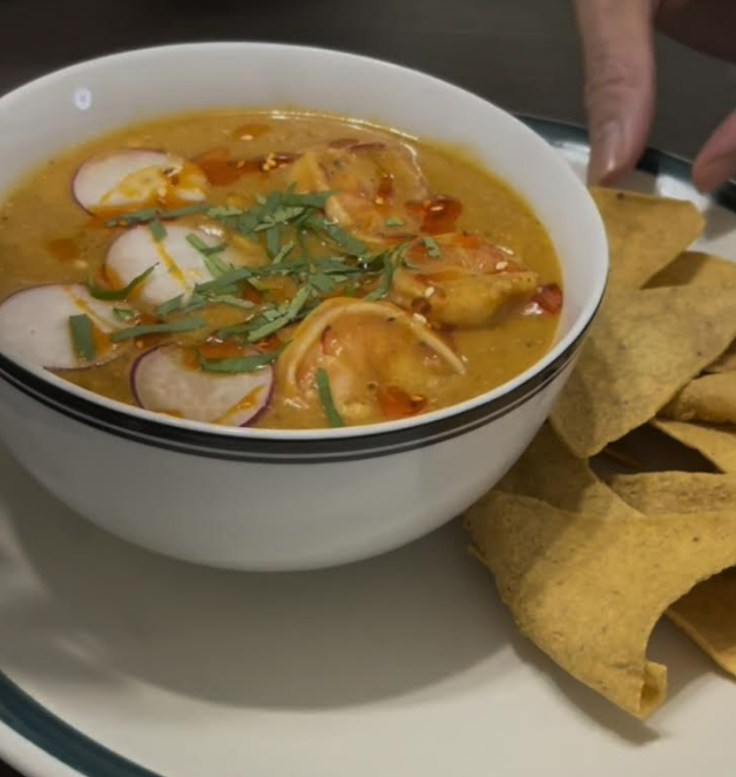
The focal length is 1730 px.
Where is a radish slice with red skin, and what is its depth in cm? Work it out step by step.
Location: (164, 259)
Edge pixels: (105, 265), (242, 257)
Span in the image = sqrt((242 - 105)**2 + (265 - 257)**2) = 137 px
True span ~ 3.3 cm
Distance from the camera = focal length * true span / span in the image = 1730 * 3.3 / 137 = 41.7 cm
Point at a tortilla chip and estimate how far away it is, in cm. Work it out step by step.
Location: (559, 478)
Edge pixels: (519, 460), (634, 511)
Span in the image = sqrt((634 - 519)**2 + (511 - 460)**2) = 126 px
True span ~ 3.1 cm
Distance from the camera = focal length * true span / span in the image = 1730 * 3.1 / 126 = 42.6 cm
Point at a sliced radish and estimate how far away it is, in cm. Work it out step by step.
Location: (198, 389)
Edge pixels: (130, 375), (268, 403)
Span in the image = sqrt((268 - 130)**2 + (403 - 375)**2) = 141 px
True span ~ 3.1 cm
Distance from the camera = focal length * true span / span in the image = 1730 * 3.1 / 141 = 38.0 cm
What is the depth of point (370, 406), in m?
0.382
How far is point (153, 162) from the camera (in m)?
0.452
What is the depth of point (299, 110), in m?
0.475
